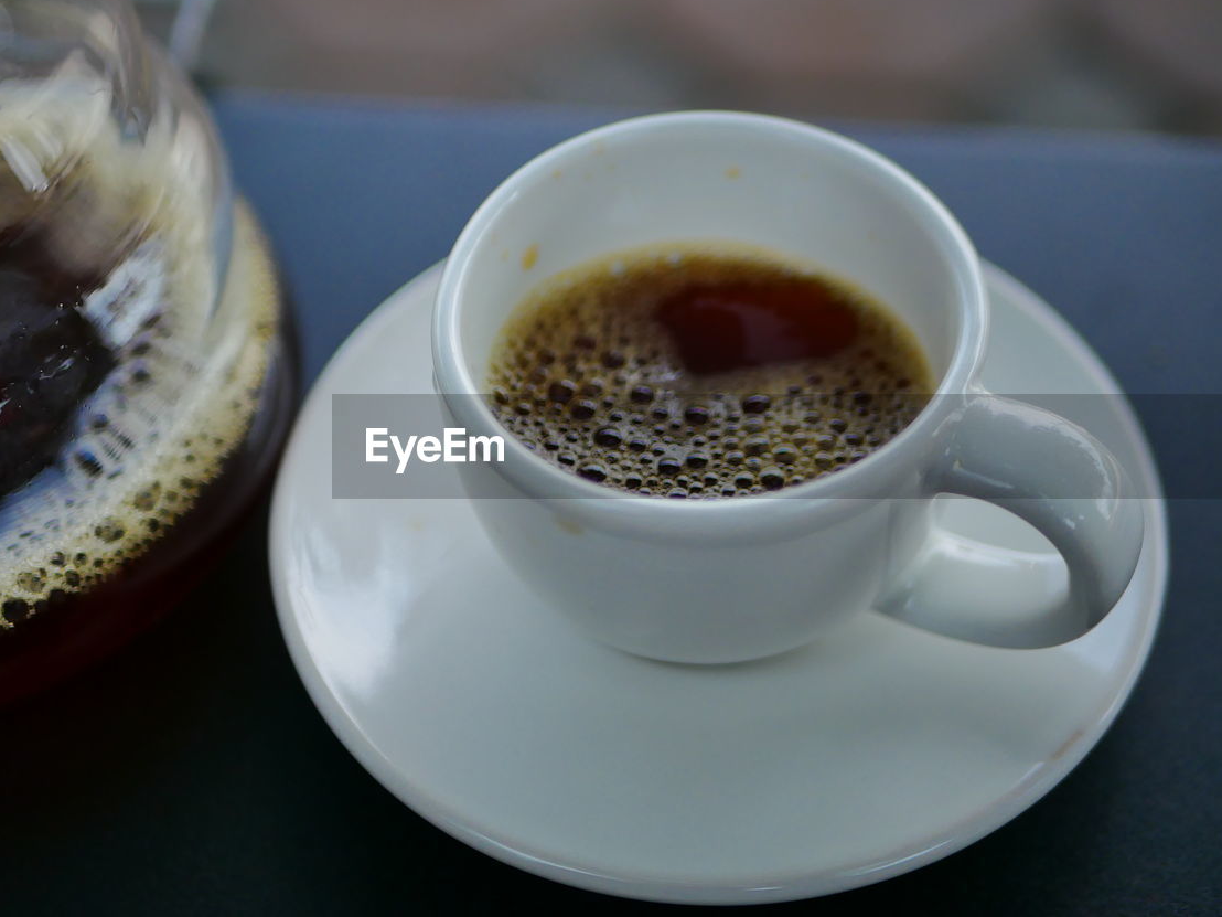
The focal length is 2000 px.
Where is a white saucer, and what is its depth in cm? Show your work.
Position in the image: (679, 734)
Endpoints: (285, 635), (1110, 712)
Size in the image = √((1110 − 285)² + (712 − 635)²) = 829 px
Physical size ≈ 12.7 cm
Depth = focal length × physical size / size in the image = 2000 × 12.7 / 829 = 30.6 cm
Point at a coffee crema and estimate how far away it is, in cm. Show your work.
Position in the image: (705, 371)
Endpoints: (493, 371), (930, 374)
Size in the image = √((930 − 493)² + (374 − 371)²) = 437 px
Physical size ≈ 7.2 cm
Depth = focal length × physical size / size in the image = 2000 × 7.2 / 437 = 33.0 cm
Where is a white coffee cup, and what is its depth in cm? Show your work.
Position in the image: (805, 524)
Endpoints: (467, 225), (1104, 609)
Size in the image = √((1104 − 467)² + (609 − 225)²) = 744 px
Physical size ≈ 11.0 cm
Depth = focal length × physical size / size in the image = 2000 × 11.0 / 744 = 29.6 cm
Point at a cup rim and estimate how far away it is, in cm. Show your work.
Position in the image: (703, 509)
Endpoints: (431, 352), (986, 322)
Size in the image = √((986 − 431)² + (352 − 322)²) = 556 px
Physical size ≈ 8.0 cm
Depth = focal length × physical size / size in the image = 2000 × 8.0 / 556 = 28.8 cm
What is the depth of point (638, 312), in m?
0.344
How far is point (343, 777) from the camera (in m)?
0.325
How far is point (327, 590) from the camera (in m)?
0.323
